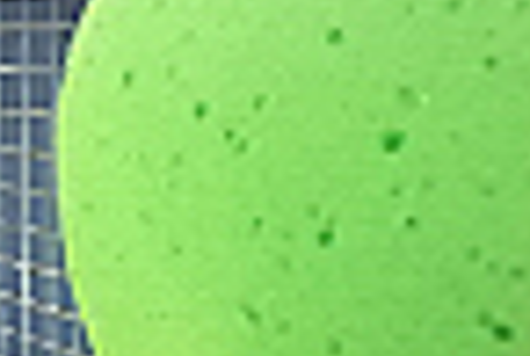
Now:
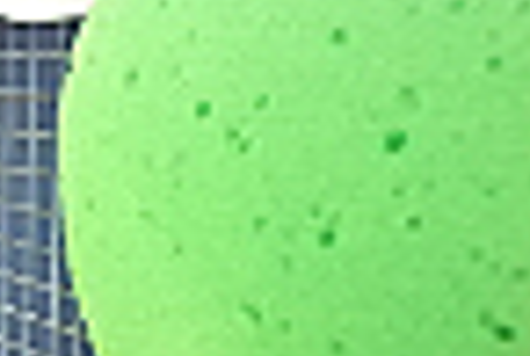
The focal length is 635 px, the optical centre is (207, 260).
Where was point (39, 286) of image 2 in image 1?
[13, 264]
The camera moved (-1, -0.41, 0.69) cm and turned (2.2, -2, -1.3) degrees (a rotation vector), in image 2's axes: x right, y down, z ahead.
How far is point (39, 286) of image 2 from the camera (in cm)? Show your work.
In image 1: (13, 264)
Lens distortion: small
With the camera's turn undone = (13, 264) rotated by (-2.2, 2, 1.3) degrees = (37, 284)
Disparity in x = 37 - 39 = -2 px, too small to triangulate
Depth ≈ 93.2 cm
